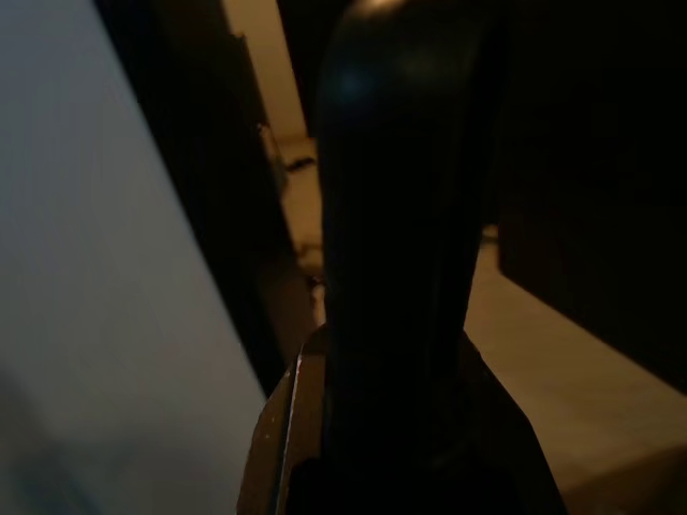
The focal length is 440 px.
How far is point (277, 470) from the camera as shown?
62mm

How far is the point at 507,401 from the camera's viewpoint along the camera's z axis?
0.073 meters

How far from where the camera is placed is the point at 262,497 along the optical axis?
60mm

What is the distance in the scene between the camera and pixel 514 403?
0.073 meters

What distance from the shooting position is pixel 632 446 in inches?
30.58

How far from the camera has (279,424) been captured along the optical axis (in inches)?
2.73

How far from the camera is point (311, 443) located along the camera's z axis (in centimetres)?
6.5

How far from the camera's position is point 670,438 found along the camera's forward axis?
0.780 metres

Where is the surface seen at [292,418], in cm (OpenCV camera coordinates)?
(-0.7, 2.7, 6.8)

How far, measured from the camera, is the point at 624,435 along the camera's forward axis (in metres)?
0.784

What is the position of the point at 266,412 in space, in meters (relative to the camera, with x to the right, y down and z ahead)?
(-0.012, 0.027, 0.073)

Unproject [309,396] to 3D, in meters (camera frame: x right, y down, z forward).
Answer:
(-0.005, 0.024, 0.071)
